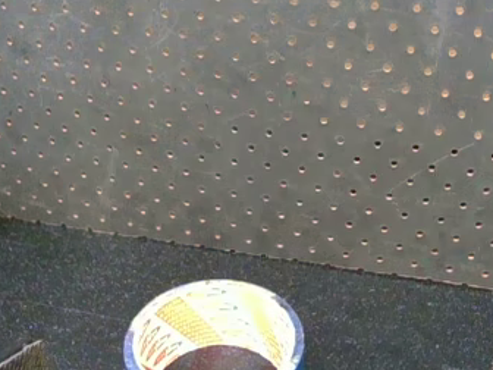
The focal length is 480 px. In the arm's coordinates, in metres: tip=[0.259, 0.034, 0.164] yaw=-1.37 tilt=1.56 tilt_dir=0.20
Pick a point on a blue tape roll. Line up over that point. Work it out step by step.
Blue tape roll: pixel (216, 367)
Spot straight below the gripper: below the image
Gap right in the image ≈ -0.033 m
Gap up in the image ≈ 0.132 m
Image right, in the arm's axes = (cos(yaw), sin(yaw)) = (cos(-1.37), sin(-1.37)) = (0.199, -0.980)
Image up, in the arm's axes = (-sin(yaw), cos(yaw)) = (0.980, 0.199)
Move = gap right * image right + gap up * image up = -0.033 * (0.199, -0.980) + 0.132 * (0.980, 0.199) = (0.123, 0.059) m
Goal = tip + move = (0.259, 0.034) + (0.123, 0.059) = (0.382, 0.093) m
Length of the move = sqrt(0.123^2 + 0.059^2) = 0.136 m
Lined up already (within 0.02 m)? 0.136 >= 0.02, so no
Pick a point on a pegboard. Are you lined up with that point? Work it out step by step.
Pegboard: pixel (467, 121)
Spot straight below the gripper: below the image
Gap right in the image ≈ 0.122 m
Gap up in the image ≈ 0.228 m
Image right, in the arm's axes = (cos(yaw), sin(yaw)) = (cos(-1.37), sin(-1.37)) = (0.199, -0.980)
Image up, in the arm's axes = (-sin(yaw), cos(yaw)) = (0.980, 0.199)
Move = gap right * image right + gap up * image up = 0.122 * (0.199, -0.980) + 0.228 * (0.980, 0.199) = (0.248, -0.074) m
Goal = tip + move = (0.259, 0.034) + (0.248, -0.074) = (0.507, -0.040) m
Length of the move = sqrt(0.248^2 + (-0.074)^2) = 0.259 m
Lined up (within 0.02 m)? 0.259 >= 0.02, so no
